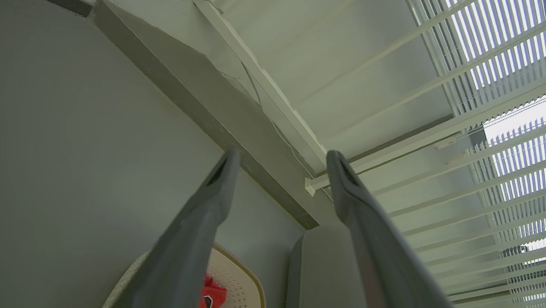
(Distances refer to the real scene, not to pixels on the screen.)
| straight-line distance point x=97, y=21 to point x=320, y=291 | 938 mm |
| camera range to point x=487, y=231 | 1018 mm |
| point x=347, y=53 ↔ point x=487, y=231 distance | 1073 mm |
| point x=516, y=114 vs point x=147, y=192 closest | point x=147, y=192 |
| front-most of point x=281, y=221, point x=97, y=21 | point x=97, y=21 |
| more remote of point x=347, y=53 and point x=320, y=291 | point x=347, y=53 |
